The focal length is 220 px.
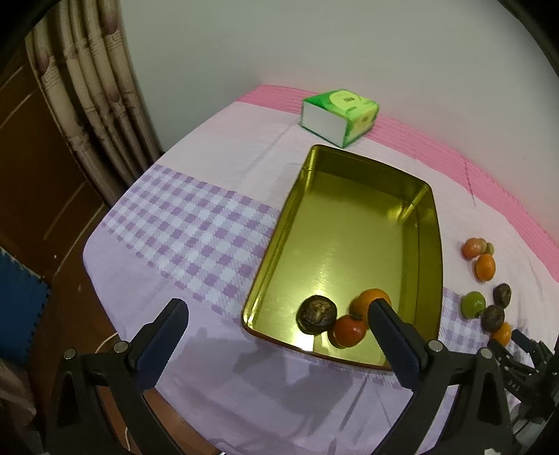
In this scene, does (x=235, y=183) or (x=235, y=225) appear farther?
(x=235, y=183)

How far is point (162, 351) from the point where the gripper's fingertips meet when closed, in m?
0.077

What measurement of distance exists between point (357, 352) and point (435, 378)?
0.505 ft

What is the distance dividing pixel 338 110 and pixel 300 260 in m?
0.252

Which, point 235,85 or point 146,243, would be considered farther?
point 235,85

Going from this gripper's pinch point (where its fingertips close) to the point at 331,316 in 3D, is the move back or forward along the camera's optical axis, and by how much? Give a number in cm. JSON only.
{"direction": "forward", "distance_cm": 5.2}

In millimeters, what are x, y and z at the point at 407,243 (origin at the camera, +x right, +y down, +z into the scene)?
(168, 7, 245)

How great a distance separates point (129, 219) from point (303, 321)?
0.880ft

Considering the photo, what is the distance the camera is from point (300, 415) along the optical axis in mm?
149

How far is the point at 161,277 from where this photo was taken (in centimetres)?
21.6

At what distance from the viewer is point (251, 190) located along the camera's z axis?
0.918 feet

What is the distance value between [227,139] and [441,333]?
43.6 centimetres

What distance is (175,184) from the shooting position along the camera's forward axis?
0.288m

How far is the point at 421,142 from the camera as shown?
1.245 ft

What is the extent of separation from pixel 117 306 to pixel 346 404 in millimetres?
267

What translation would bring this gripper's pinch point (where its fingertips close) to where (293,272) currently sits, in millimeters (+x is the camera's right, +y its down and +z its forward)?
(16, 1, 93)

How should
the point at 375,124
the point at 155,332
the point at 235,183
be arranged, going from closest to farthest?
the point at 155,332 → the point at 235,183 → the point at 375,124

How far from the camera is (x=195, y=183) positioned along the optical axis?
0.289m

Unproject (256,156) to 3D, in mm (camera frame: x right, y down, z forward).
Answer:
(-33, -127, 318)

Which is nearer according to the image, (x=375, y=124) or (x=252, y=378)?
(x=252, y=378)

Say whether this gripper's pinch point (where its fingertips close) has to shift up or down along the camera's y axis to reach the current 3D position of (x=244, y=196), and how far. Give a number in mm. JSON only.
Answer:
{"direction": "up", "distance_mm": 88}

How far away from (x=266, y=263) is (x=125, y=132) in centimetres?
102.2

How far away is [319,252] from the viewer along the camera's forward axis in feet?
0.776

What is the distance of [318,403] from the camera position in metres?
0.155

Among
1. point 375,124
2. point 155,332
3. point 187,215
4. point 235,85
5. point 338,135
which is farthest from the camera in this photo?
point 235,85

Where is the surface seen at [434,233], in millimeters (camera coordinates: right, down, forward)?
(185, -6, 207)

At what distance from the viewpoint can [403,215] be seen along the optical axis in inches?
10.50
